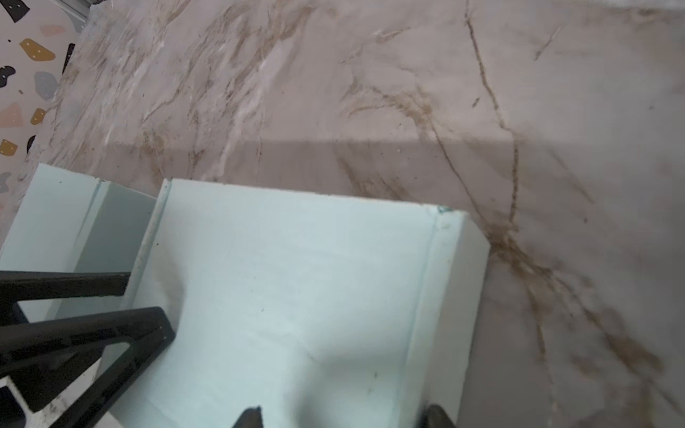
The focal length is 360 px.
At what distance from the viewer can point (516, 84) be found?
0.14 meters

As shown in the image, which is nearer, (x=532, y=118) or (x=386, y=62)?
(x=532, y=118)

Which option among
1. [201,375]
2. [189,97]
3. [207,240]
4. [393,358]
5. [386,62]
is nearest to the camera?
[393,358]

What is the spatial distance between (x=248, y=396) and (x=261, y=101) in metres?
0.17

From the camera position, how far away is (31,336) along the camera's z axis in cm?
11.6

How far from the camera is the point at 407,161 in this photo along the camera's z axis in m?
0.16

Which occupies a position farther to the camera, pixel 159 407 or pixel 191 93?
pixel 191 93

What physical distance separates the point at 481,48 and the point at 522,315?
10.3 centimetres

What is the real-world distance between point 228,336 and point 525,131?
0.420 ft

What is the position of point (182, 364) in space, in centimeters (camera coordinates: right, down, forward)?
(-6.1, 5.4, 13.5)

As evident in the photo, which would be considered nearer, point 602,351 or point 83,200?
point 602,351

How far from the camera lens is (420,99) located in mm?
162

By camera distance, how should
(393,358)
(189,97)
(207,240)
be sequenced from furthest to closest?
(189,97) → (207,240) → (393,358)

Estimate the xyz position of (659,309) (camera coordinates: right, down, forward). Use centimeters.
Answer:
(8.6, 2.5, 9.7)

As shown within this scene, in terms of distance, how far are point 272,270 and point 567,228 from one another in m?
0.10

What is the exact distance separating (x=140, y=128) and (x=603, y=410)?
356mm

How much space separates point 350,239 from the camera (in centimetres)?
10.9

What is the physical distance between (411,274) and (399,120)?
0.09 metres

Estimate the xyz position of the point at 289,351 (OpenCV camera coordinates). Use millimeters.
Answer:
(-16, 39, 109)

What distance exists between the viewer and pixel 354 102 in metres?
0.18

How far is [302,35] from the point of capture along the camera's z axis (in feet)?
0.74

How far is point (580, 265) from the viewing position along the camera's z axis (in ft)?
0.36

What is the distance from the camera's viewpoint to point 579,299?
10.8cm
